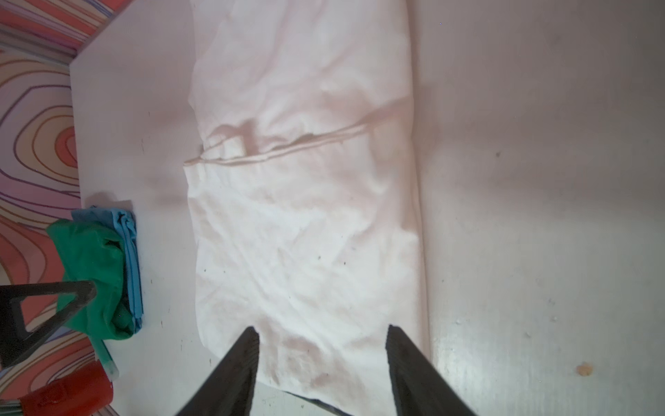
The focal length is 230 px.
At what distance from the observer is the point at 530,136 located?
0.14 metres

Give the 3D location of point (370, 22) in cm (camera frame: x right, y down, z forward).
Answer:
(3.7, -12.7, 17.2)

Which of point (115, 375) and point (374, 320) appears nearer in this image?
point (374, 320)

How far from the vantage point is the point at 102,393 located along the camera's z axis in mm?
491

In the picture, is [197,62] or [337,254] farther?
[197,62]

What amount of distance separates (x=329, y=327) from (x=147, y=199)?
347 mm

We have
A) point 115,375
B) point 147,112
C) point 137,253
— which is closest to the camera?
point 147,112

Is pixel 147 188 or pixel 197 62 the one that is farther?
pixel 147 188

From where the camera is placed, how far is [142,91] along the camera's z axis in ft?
1.19

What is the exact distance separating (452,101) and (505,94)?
28mm

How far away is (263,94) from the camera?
23.0cm

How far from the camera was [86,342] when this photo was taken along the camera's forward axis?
1.920 feet

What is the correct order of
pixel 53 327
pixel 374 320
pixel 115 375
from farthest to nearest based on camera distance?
1. pixel 115 375
2. pixel 53 327
3. pixel 374 320

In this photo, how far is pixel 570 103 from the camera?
12.5cm

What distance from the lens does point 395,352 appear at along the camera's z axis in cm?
8.2

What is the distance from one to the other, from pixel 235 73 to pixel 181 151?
133 mm

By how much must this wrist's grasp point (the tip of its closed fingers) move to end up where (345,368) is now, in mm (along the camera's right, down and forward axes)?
(22, 80, 107)

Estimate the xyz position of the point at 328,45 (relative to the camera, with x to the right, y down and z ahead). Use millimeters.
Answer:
(6, -123, 190)

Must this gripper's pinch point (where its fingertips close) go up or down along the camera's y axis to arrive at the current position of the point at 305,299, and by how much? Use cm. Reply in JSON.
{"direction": "down", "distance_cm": 3.0}

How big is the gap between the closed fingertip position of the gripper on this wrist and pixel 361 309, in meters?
0.10

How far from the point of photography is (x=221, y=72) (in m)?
0.26

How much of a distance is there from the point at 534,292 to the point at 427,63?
150mm

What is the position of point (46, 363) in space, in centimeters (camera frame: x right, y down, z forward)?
(-62.4, 33.5, 52.8)

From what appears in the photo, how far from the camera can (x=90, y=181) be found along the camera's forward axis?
1.622 ft

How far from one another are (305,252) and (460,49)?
0.583ft

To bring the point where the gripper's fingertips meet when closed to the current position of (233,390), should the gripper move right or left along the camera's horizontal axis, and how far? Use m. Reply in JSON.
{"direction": "left", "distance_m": 0.024}

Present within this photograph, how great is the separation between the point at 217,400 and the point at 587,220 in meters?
0.19
